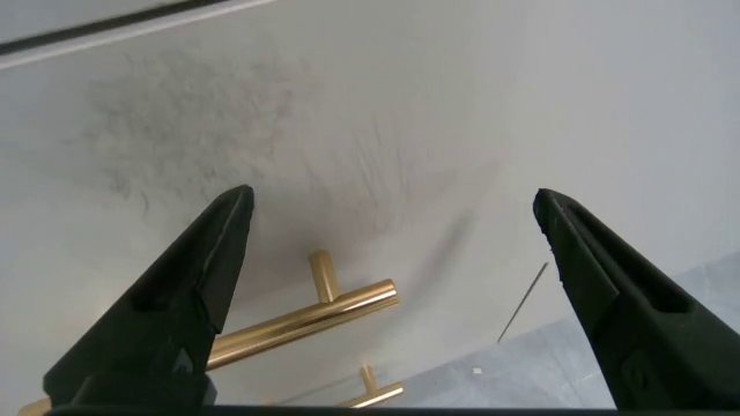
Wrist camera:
distance from camera to the surface at <567, 376>?
Options: 10.9in | 20.8in
Answer:
20.8in
I need the actual distance from the surface at <554, 365> to the surface at <516, 385>, not the on-screen one.
Options: 5.1in | 1.2in | 2.5in
Answer:
2.5in
Give the 3D distance separating the surface at <466, 393> and the surface at <581, 398>.
Options: 8.4in | 6.0in | 3.0in | 4.3in
Answer:
6.0in
